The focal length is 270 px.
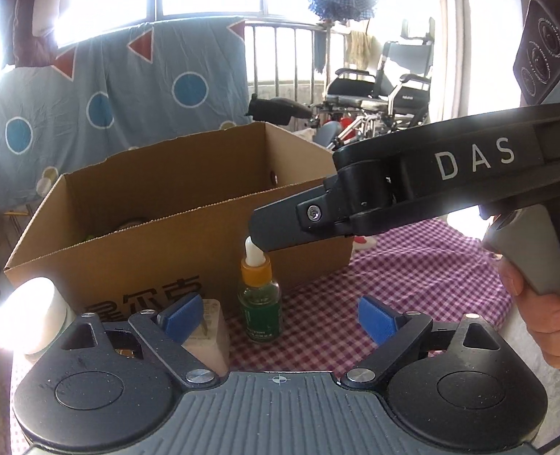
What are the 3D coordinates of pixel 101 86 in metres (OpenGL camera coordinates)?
(-0.938, 0.747, -1.061)

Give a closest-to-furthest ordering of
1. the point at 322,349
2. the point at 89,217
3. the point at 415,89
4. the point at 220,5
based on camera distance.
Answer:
the point at 322,349
the point at 89,217
the point at 415,89
the point at 220,5

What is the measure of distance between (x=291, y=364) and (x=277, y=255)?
0.291 ft

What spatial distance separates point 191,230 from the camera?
0.175 meters

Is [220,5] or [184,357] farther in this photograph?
[220,5]

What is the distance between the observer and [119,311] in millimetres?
179

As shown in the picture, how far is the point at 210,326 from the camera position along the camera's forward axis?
16.8 centimetres

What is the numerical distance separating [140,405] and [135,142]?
1576 mm

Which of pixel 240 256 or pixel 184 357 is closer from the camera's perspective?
pixel 184 357

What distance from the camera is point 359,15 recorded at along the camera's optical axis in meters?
1.186

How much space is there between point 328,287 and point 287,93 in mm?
1707

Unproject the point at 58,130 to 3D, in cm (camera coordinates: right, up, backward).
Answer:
(-119.2, 53.1, -102.8)

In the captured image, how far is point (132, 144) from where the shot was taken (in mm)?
1310

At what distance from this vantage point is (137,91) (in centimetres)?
118.2

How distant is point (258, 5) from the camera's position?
1408mm

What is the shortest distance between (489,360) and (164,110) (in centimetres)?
159.6

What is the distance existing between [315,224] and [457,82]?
3.758ft

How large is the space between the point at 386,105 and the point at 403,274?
1.090 metres

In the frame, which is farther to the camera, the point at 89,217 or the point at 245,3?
the point at 245,3

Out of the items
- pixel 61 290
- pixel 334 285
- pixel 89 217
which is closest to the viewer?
pixel 61 290

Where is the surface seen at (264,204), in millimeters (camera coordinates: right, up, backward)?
(-11, 16, -191)

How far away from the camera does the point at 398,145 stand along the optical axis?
0.244ft

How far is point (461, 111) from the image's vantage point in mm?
857
